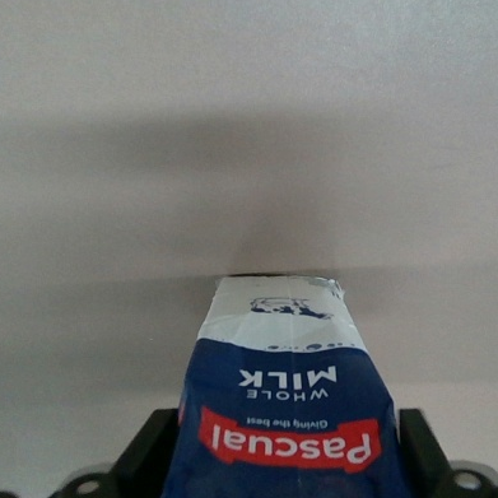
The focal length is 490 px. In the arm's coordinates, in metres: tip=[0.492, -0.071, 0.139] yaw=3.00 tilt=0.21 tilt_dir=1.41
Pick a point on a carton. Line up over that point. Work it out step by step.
Carton: at (285, 415)
Spot straight below the gripper: (300, 270)
Offset right in the picture: about 0.002 m
Offset up in the picture: about 0.027 m (as if seen from straight overhead; perspective puts the point's pixel below the landing spot)
Picture right, in the arm's axes = (cos(yaw), sin(yaw)) = (cos(3.00), sin(3.00)) = (-0.990, 0.141)
Picture up, in the arm's axes = (-sin(yaw), cos(yaw)) = (-0.141, -0.990)
Move = offset right * picture right + offset up * picture up = 0.002 * (-0.990, 0.141) + 0.027 * (-0.141, -0.990) = (-0.006, -0.026) m
New position = tip + move = (0.492, -0.071) + (-0.006, -0.026) = (0.486, -0.097) m
Length of the move = sqrt((-0.006)^2 + (-0.026)^2) = 0.027 m
Lined up to begin with (within 0.02 m)? 0.027 >= 0.02, so no
